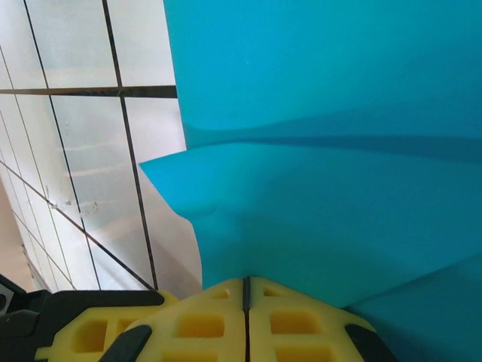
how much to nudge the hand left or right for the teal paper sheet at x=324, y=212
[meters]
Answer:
right: 0.017m
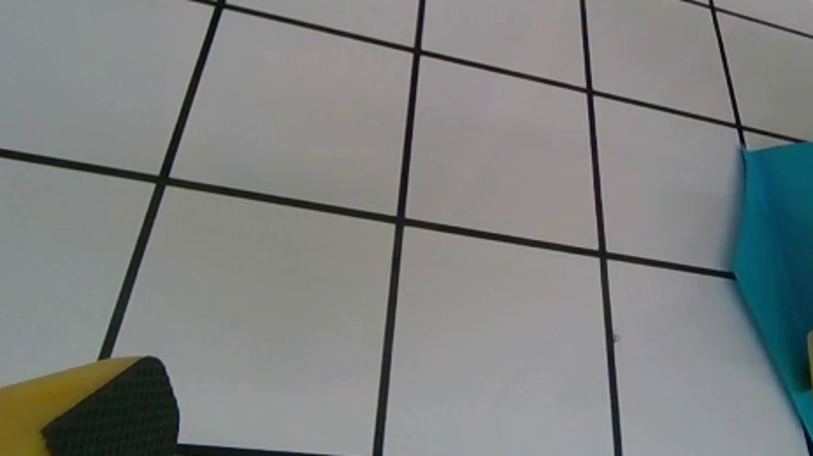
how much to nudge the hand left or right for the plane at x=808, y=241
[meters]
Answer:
right: 0.162m
